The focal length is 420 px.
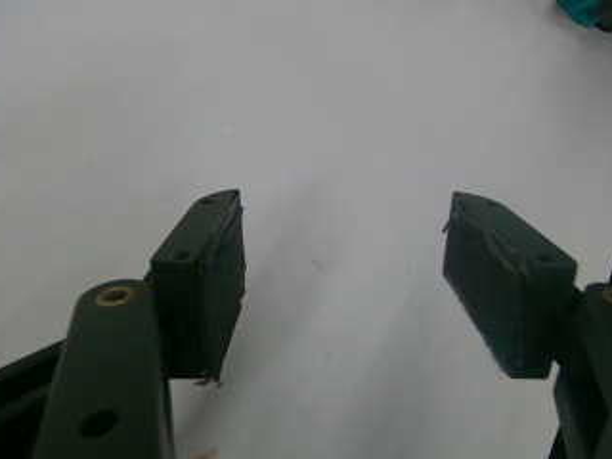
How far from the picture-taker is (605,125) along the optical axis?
0.689 ft

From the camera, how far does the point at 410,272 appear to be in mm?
156

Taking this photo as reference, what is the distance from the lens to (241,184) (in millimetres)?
155

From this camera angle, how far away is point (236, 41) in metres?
0.18

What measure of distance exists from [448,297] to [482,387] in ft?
0.11

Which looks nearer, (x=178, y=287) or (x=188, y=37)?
(x=178, y=287)

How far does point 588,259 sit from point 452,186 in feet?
0.23

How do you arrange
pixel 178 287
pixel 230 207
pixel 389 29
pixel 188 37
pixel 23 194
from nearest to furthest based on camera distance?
pixel 178 287
pixel 230 207
pixel 23 194
pixel 188 37
pixel 389 29

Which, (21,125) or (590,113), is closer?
(21,125)

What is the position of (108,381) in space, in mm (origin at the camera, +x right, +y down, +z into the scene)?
(-27, 21, 57)

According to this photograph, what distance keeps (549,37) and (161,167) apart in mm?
219

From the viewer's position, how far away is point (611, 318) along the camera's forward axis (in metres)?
0.07

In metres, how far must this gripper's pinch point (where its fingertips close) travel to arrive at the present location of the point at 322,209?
0.05

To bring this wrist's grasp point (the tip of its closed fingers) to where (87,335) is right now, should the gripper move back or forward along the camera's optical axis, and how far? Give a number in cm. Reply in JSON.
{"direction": "back", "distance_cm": 4.2}

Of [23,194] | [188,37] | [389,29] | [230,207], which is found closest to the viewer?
[230,207]

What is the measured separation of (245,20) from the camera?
0.18m

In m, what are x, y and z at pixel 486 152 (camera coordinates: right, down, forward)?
(0.082, -0.035, 0.186)

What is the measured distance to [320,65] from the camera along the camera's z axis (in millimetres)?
183

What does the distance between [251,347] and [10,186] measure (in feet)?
0.31

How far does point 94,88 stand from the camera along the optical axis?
0.512 ft

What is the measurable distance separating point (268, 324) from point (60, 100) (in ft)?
0.36

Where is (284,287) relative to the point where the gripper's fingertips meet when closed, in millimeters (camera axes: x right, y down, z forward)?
(-16, 25, 37)

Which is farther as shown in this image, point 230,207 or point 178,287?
point 230,207

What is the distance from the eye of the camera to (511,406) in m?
0.15

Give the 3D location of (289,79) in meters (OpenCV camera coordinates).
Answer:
(-0.007, -0.064, 0.177)

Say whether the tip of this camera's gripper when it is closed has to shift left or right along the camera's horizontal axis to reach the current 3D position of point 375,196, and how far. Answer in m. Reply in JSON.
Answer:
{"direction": "right", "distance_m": 0.020}
